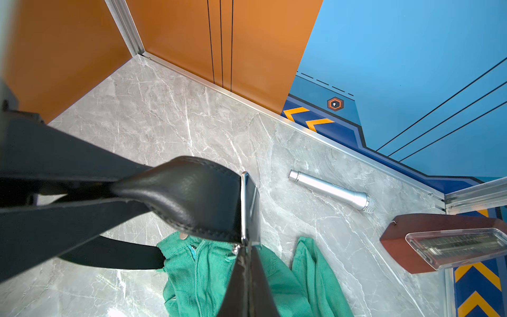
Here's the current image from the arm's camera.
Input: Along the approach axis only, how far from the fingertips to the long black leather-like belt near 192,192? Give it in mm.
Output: 7
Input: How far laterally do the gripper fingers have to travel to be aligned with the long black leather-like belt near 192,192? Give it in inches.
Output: 1 to the left
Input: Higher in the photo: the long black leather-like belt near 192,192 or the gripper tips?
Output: the long black leather-like belt near 192,192
